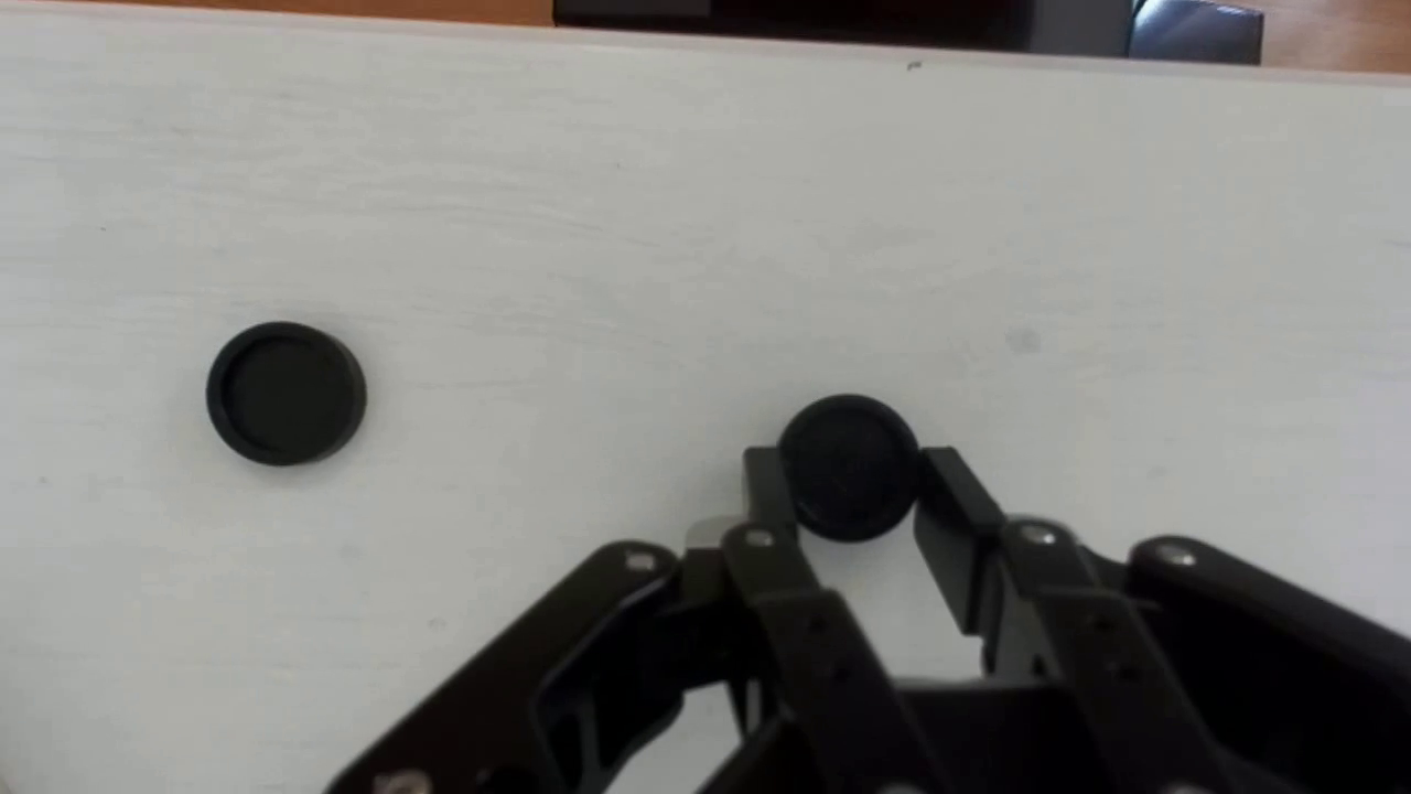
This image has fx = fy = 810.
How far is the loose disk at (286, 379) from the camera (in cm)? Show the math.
True span ≈ 3.1 cm
Opposite edges: (286, 322), (286, 465)
Apparent span = 465 - 322 = 143 px
Depth = focal length · true span / apparent span = 810 · 3.1 / 143 = 17.6 cm
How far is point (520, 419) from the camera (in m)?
0.184
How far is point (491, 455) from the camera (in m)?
0.183
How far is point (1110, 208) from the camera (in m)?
0.192
